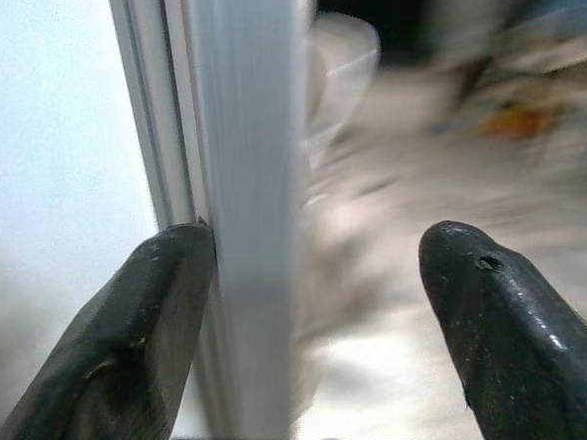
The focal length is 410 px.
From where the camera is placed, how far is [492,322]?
7.0cm

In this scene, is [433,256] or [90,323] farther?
[433,256]

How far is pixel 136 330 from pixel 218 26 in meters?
0.057

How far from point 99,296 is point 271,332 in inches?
2.58

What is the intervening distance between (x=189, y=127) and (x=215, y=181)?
0.044 feet

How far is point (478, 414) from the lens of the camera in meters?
0.074

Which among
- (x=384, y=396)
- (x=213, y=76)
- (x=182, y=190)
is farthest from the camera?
(x=384, y=396)

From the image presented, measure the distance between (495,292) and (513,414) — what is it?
0.019 meters

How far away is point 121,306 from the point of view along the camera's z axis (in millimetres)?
63

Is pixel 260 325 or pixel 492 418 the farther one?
pixel 260 325

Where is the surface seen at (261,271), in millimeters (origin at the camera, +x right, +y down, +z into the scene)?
(-9, 14, 108)

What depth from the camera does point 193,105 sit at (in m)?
0.087

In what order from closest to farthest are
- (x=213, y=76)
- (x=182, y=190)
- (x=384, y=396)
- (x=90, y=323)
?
(x=90, y=323), (x=213, y=76), (x=182, y=190), (x=384, y=396)

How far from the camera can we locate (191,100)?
8.6 cm

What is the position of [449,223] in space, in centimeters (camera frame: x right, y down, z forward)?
(3.8, 0.1, 9.9)

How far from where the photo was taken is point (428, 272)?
0.320ft

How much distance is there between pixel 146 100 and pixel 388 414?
85.9cm

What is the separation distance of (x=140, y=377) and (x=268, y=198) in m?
0.049

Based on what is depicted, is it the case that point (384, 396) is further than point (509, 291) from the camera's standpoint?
Yes

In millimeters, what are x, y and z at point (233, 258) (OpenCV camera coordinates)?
(-16, 10, 106)

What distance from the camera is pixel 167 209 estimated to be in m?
0.112

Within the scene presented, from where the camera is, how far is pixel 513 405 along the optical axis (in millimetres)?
64

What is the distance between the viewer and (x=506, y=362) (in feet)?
0.217
